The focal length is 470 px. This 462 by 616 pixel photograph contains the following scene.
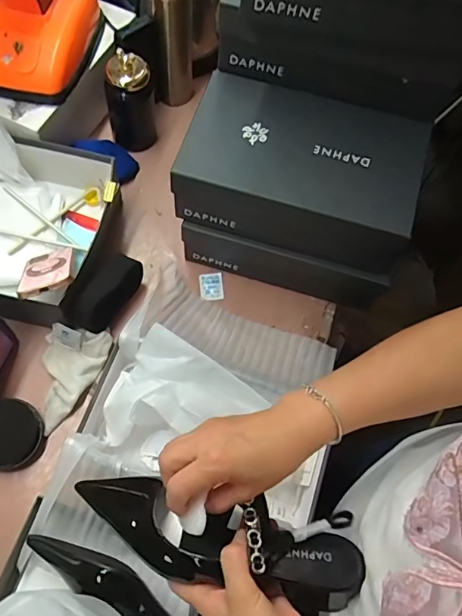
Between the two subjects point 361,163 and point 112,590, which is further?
point 361,163

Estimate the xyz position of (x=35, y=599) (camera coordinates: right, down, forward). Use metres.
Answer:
(-0.232, 0.345, 0.520)

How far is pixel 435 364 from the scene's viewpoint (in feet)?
1.342

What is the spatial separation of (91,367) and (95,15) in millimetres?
563

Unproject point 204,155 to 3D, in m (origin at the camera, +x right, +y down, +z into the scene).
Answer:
(-0.036, -0.184, 0.593)

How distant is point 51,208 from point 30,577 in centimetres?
53.2

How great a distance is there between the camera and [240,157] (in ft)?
1.986

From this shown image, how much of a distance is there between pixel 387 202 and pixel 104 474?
0.464 metres

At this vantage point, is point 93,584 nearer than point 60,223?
Yes

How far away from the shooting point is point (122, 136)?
82.3cm

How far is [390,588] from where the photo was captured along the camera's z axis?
0.326 m

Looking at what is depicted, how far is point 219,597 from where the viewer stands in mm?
364

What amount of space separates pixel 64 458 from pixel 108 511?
13.8cm

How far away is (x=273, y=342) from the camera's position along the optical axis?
707 millimetres

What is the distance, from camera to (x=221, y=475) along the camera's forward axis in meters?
0.357

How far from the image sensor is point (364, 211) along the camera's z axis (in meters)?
0.580

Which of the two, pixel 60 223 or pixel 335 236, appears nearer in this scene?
pixel 335 236

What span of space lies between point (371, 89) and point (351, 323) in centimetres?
57.5

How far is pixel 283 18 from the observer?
558 mm

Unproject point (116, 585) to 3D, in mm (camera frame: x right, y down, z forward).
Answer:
(-130, 312, 503)

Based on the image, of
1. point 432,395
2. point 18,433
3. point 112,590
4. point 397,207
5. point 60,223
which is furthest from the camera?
point 60,223

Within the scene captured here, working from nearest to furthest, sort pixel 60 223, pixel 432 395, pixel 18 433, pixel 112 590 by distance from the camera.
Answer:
pixel 432 395
pixel 112 590
pixel 18 433
pixel 60 223

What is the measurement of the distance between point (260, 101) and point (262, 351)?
33.5 cm
